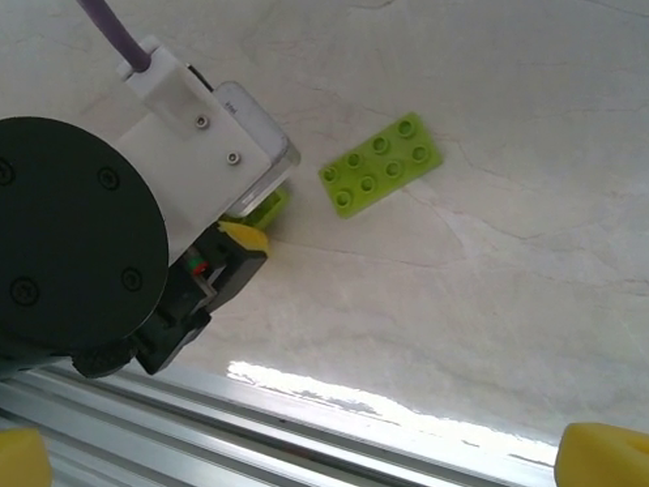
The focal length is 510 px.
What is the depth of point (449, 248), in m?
0.275
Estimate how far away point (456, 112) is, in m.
0.273
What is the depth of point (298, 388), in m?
0.316
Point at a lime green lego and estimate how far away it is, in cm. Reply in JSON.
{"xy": [400, 153], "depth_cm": 27.6}
